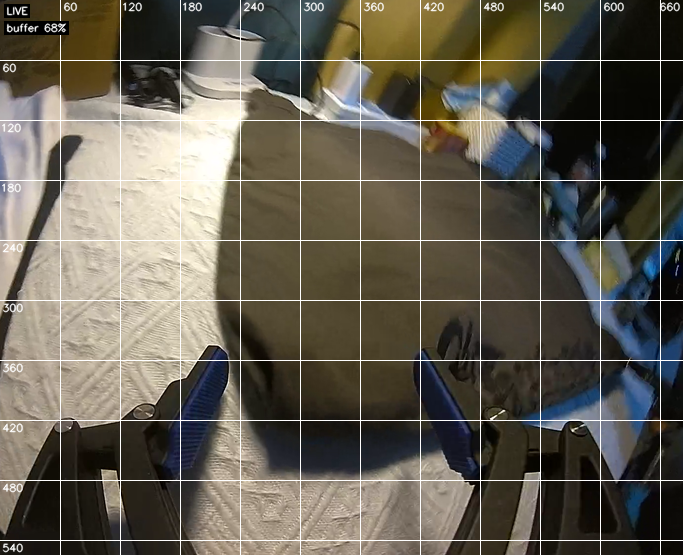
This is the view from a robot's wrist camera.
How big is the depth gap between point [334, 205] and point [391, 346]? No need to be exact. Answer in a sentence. How much farther point [334, 205] is than point [391, 346] from the camera: 0.06 metres.
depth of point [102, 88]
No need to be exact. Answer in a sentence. From the look of it, point [102, 88] is 0.19 metres from the camera.
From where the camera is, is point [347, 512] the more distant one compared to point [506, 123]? No.
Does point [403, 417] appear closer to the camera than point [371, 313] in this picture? Yes.
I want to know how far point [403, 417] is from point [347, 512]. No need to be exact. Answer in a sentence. Going straight from point [403, 417] to point [347, 512] covers 0.05 metres.
